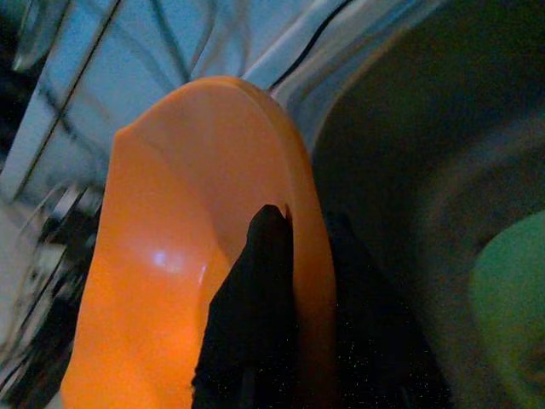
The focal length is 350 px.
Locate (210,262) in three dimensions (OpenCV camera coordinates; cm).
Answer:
(-3.5, 3.6, 19.6)

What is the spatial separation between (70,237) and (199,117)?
0.575 meters

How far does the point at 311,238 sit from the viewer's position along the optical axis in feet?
0.231

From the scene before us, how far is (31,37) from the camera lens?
37.8 centimetres

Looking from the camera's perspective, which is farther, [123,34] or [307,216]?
[123,34]

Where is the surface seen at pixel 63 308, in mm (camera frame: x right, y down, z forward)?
(-305, 158, 495)

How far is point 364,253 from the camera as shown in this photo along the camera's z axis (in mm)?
72

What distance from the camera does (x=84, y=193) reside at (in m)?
0.628

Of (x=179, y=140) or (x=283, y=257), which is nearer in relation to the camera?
(x=283, y=257)

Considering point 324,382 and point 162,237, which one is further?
point 162,237

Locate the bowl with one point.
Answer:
(171, 256)

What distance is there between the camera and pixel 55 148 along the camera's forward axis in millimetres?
579

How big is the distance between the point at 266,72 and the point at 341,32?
0.349ft

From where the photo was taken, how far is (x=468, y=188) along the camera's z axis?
34.6cm

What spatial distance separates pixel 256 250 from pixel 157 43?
1.340ft

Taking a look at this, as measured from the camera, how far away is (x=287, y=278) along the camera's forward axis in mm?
67

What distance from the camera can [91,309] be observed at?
0.206 meters
